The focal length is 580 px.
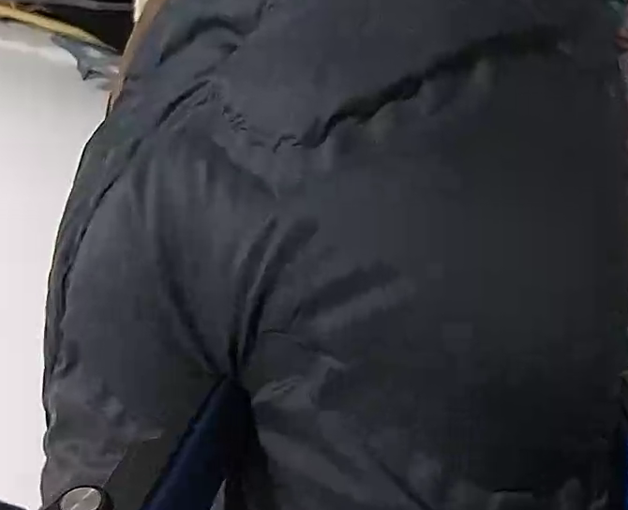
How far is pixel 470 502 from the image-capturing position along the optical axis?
3.46 inches

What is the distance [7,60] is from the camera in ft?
6.66

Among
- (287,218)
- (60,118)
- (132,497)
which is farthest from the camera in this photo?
(60,118)

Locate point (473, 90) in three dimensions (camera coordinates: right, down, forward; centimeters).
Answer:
(2.9, -3.1, 10.2)

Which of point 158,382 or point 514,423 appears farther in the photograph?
point 158,382

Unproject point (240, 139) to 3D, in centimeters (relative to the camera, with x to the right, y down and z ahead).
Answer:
(-1.6, -2.5, 12.3)

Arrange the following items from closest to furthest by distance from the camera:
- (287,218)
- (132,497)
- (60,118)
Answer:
(132,497) → (287,218) → (60,118)

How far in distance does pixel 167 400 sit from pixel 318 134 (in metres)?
0.07

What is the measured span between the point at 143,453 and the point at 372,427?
0.132 feet

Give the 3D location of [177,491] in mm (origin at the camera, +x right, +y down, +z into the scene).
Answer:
(-24, 39, 90)

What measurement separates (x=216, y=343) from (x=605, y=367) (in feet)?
0.25

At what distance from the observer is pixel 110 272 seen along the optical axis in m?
0.14

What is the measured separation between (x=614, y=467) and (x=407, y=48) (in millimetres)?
89

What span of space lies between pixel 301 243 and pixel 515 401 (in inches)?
1.86

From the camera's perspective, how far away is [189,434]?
99 millimetres

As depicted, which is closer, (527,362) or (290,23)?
(527,362)

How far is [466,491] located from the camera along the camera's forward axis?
8.8 centimetres

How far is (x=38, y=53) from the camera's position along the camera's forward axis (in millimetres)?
2122

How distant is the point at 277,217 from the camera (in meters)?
0.11

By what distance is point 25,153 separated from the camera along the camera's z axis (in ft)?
6.11

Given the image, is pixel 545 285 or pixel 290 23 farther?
pixel 290 23

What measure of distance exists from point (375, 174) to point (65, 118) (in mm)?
2202

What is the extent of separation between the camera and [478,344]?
0.09 meters
